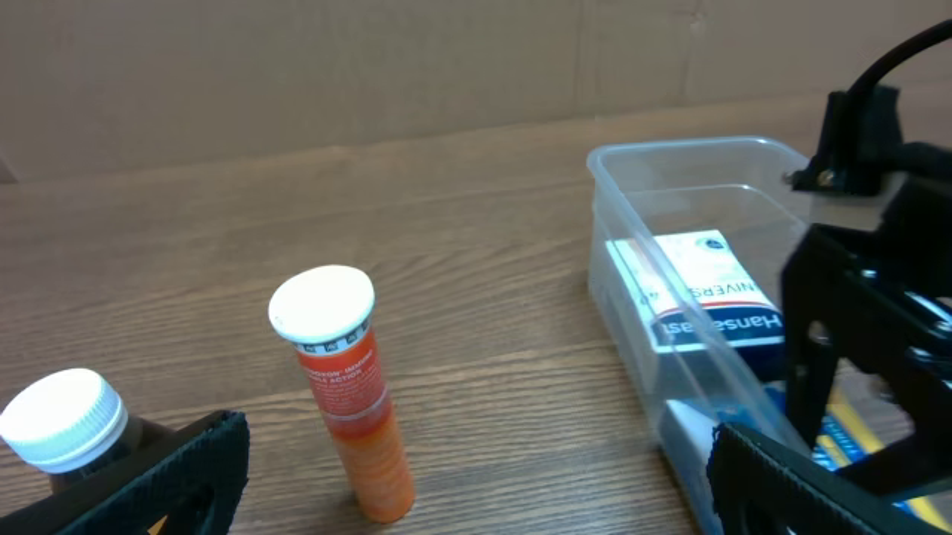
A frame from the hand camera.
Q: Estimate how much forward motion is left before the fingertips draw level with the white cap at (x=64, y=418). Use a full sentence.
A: The forward distance from the fingertips along the approach axis to the white cap at (x=64, y=418) is 2 in.
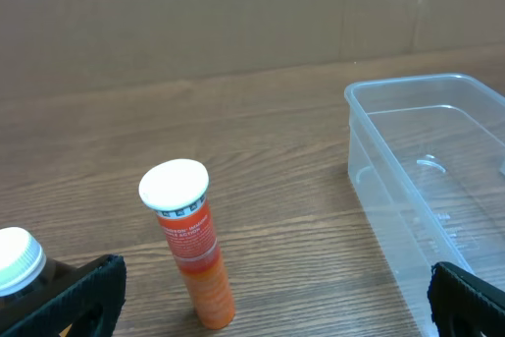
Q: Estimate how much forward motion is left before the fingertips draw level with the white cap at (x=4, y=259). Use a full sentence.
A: The forward distance from the fingertips along the approach axis to the white cap at (x=4, y=259) is 2 in.
